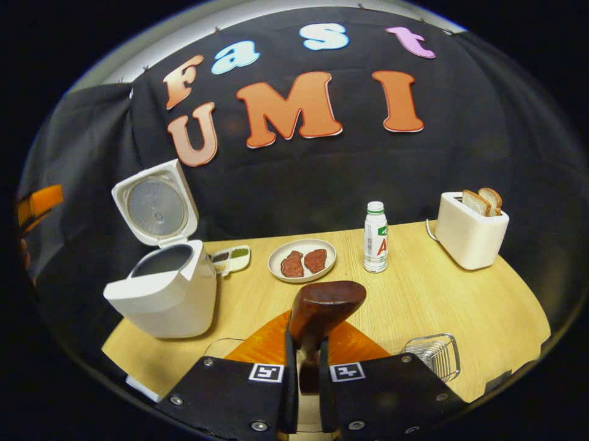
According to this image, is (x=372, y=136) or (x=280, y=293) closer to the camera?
(x=280, y=293)

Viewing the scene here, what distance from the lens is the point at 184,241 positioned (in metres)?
0.521

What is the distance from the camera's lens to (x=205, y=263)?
453mm

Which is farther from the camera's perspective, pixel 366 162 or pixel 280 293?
pixel 366 162

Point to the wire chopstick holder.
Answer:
[434,355]

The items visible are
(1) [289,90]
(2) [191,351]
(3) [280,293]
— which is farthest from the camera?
(1) [289,90]

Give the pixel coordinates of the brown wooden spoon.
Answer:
[325,305]

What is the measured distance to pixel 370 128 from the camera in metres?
0.567

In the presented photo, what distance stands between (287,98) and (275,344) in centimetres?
73.8

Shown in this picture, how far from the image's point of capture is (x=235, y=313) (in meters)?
0.412

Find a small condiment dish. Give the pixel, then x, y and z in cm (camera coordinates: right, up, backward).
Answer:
(230, 260), at (-22.3, -15.6, -65.3)

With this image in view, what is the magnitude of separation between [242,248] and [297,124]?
552 millimetres

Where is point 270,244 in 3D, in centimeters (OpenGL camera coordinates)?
(-9.1, -10.2, -74.7)

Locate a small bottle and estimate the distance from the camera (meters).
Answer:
[375,244], 0.413 meters

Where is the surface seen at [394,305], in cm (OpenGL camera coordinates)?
(20.2, -19.7, -32.7)

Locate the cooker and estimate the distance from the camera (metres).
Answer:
(164, 294), 0.264 metres

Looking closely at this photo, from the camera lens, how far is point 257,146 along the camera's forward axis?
670mm

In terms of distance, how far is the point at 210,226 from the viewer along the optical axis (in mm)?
887

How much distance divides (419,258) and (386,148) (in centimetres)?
42.6

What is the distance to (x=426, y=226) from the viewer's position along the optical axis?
577mm

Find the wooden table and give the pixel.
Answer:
(461, 307)

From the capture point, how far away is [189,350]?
301 millimetres

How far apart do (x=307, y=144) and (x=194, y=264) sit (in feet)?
1.811
